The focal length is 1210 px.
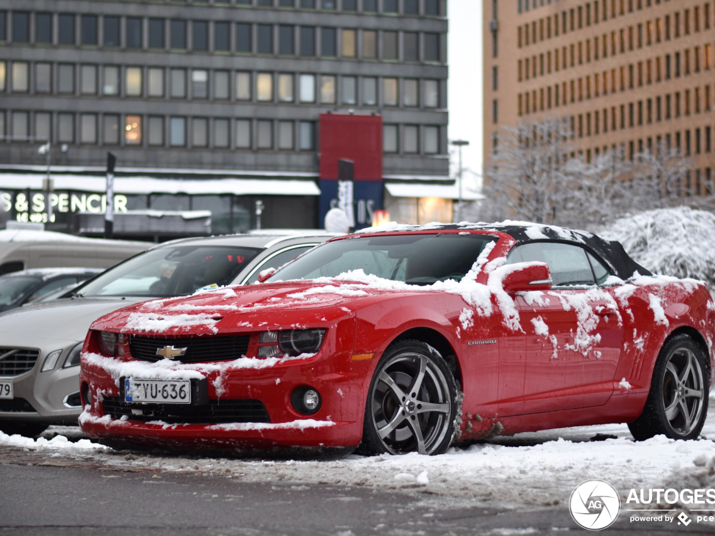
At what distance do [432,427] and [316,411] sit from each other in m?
0.72

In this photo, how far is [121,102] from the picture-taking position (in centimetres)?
6831

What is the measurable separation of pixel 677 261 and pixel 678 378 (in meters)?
22.3

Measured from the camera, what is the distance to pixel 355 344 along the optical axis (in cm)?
603

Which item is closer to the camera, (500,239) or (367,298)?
(367,298)

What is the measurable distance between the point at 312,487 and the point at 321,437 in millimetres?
666

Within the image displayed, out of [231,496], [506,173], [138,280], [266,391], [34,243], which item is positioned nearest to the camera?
[231,496]

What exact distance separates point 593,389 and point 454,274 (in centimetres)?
118

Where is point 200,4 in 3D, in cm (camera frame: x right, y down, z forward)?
(-900, -1518, 6967)

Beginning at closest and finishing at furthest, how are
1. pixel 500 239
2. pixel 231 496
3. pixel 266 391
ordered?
pixel 231 496, pixel 266 391, pixel 500 239

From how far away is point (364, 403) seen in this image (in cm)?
605

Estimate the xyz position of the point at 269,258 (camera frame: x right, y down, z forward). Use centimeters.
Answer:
(-69, -7, 950)

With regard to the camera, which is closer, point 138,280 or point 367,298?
point 367,298

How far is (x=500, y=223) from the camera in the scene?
7.99 metres

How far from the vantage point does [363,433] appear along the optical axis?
6090mm

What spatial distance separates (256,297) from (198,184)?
206 feet

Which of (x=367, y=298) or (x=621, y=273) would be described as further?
(x=621, y=273)

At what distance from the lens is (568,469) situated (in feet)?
18.7

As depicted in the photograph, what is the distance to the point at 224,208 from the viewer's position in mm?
68972

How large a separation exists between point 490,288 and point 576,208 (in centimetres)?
5723

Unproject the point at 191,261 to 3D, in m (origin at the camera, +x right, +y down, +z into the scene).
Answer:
(-1.33, -0.06, 9.68)

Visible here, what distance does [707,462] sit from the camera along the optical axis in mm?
5399

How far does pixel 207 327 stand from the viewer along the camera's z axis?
624 centimetres
